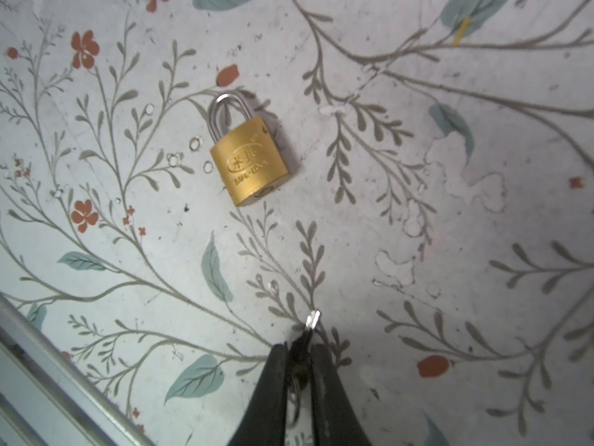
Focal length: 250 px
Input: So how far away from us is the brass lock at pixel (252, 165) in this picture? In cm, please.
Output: The brass lock at pixel (252, 165) sits about 9.2cm away.
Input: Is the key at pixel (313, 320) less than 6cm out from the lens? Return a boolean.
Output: False
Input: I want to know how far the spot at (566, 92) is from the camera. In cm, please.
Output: About 7.8cm from the camera.
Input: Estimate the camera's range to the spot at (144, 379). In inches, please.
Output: Maybe 4.7in.
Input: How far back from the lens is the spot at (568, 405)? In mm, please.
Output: 80mm, roughly.
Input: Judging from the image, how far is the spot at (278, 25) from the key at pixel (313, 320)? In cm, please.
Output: 11.2cm
